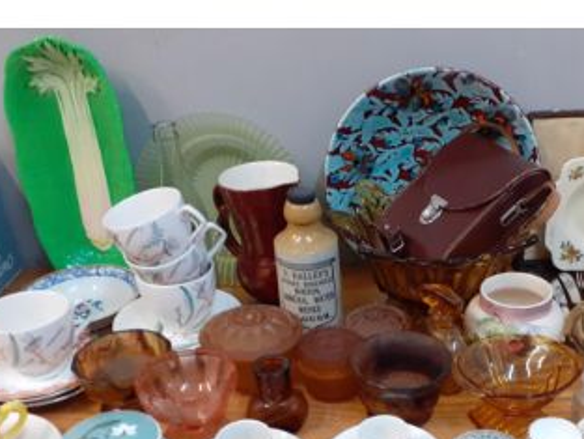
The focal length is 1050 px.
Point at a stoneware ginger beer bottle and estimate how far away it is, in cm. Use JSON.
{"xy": [308, 262], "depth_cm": 118.6}
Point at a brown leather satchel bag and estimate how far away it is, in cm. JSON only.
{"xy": [469, 202], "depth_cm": 119.1}
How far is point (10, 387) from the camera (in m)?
1.156
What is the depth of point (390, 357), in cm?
115.8
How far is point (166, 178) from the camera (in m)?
1.329
